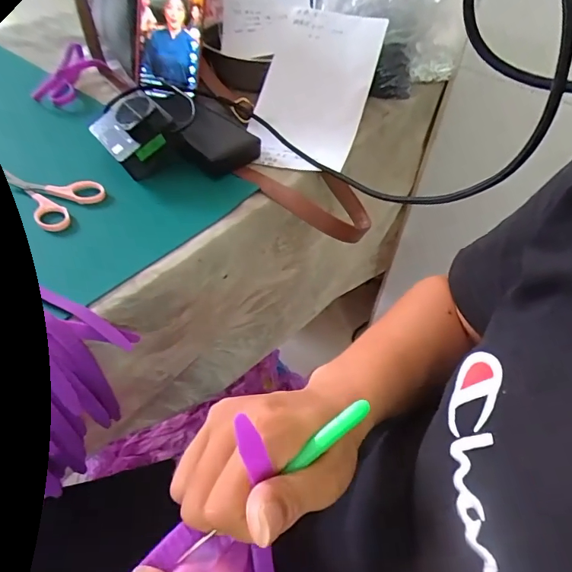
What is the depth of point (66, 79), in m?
0.573
